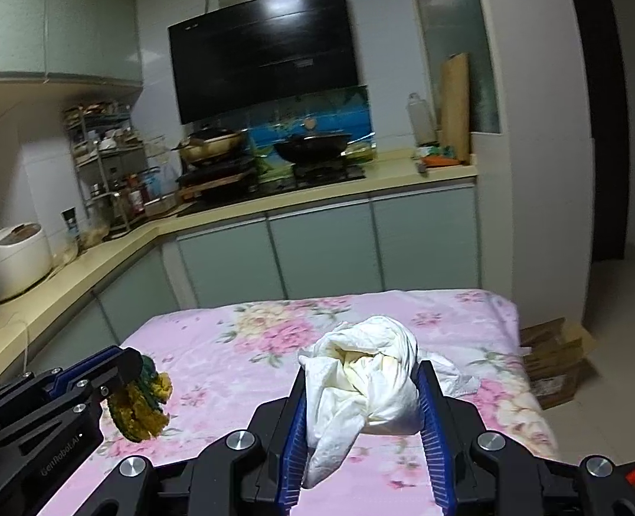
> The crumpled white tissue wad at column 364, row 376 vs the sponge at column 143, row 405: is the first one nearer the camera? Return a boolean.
True
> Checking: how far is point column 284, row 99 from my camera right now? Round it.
About 1.62 metres.
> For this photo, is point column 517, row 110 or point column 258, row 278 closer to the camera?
Point column 517, row 110.
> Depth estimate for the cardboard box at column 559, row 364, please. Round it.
About 0.93 metres.
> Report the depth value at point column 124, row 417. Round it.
About 0.18 metres.
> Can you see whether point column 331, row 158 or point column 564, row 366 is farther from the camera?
Point column 331, row 158.
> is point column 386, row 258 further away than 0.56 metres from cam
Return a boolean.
True
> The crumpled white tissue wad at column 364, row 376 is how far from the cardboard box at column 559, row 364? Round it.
About 1.16 metres.
